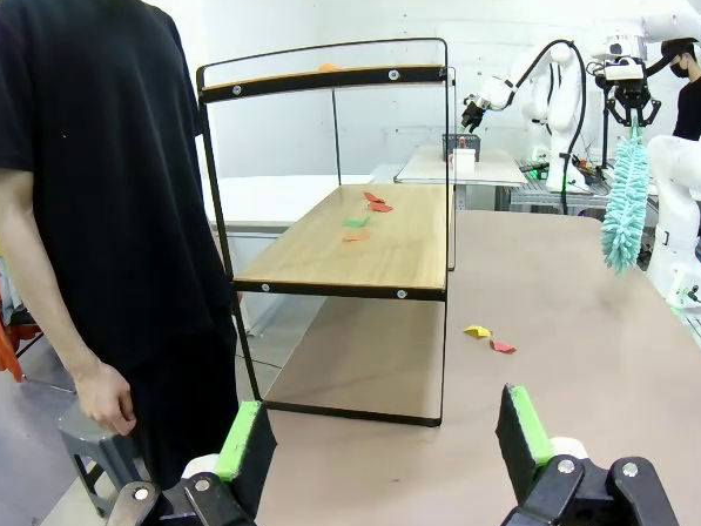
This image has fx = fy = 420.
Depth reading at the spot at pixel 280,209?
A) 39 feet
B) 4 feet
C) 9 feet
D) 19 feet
B)

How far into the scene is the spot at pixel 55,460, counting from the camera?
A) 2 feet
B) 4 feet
B)

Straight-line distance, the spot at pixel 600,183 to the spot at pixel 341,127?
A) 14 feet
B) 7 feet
B)

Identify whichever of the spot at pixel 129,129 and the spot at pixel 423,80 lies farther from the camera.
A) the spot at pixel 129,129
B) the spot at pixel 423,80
A)

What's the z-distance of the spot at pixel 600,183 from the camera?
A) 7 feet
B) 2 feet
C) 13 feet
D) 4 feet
A)

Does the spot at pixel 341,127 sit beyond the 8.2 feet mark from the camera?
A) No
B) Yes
B)

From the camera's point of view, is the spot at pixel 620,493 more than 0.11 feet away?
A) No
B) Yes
B)

